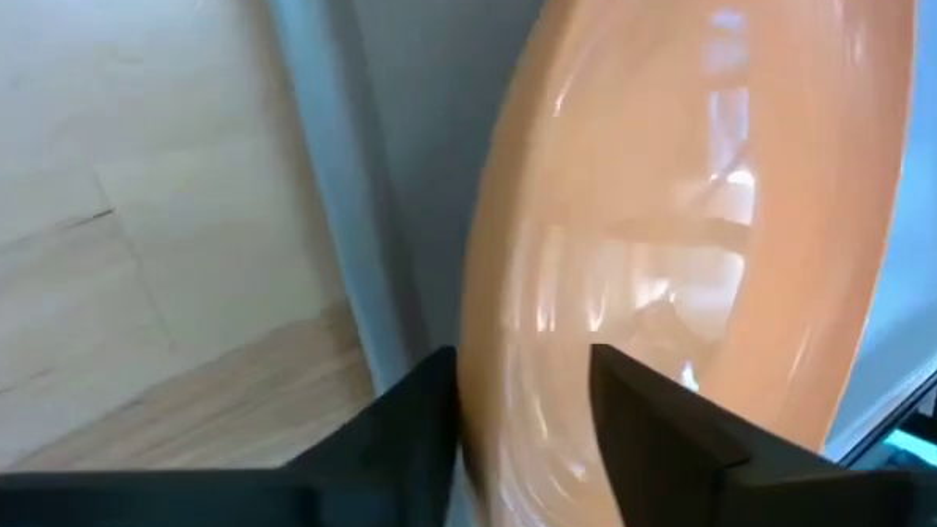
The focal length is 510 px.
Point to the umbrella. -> I'd need a view that shows the umbrella, and this one doesn't.
